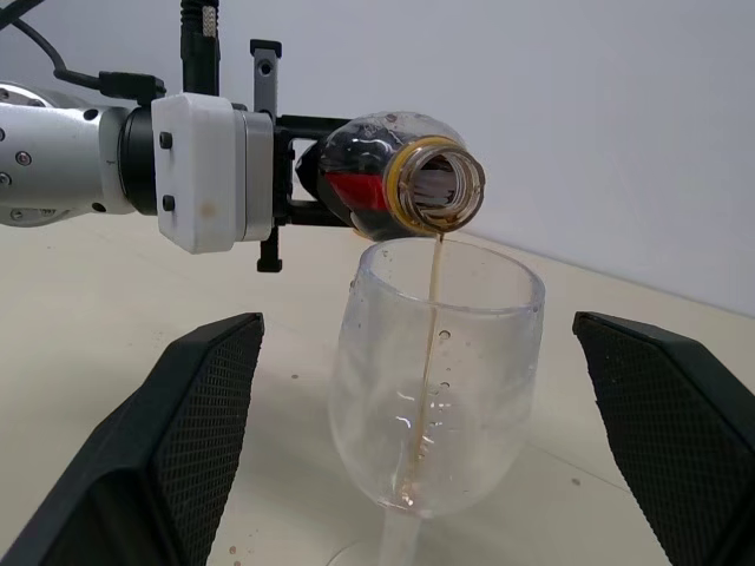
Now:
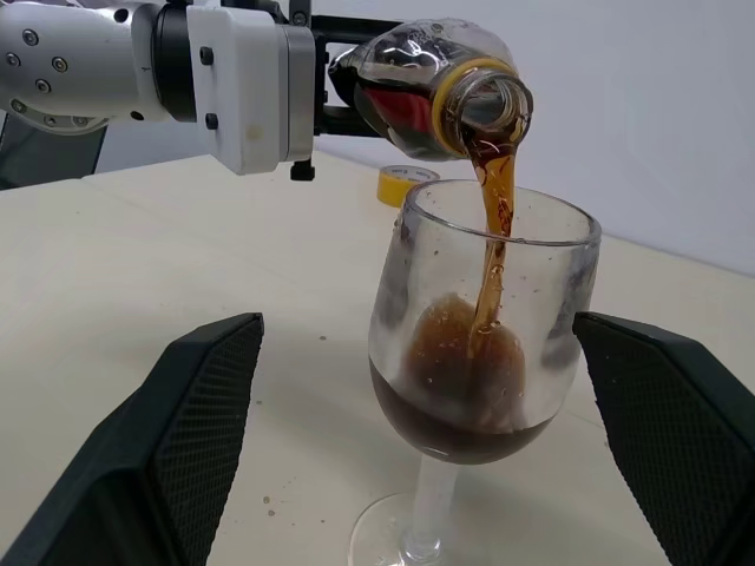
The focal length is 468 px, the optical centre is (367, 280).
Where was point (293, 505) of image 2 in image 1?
[258, 560]
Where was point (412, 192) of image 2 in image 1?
moved
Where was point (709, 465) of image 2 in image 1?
on the gripper
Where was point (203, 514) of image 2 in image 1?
on the gripper
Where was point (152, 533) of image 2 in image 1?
on the gripper
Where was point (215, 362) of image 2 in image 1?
on the gripper
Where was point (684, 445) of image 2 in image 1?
on the gripper
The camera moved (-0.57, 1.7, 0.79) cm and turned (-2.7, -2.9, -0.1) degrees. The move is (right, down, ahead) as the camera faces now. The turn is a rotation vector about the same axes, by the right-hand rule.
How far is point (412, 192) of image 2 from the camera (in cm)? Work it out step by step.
In image 1: it moved, so can't triangulate
Depth ≈ 14.6 cm
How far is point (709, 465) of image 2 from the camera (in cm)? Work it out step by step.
In image 1: it moves with the camera, so can't triangulate
Depth ≈ 6.3 cm
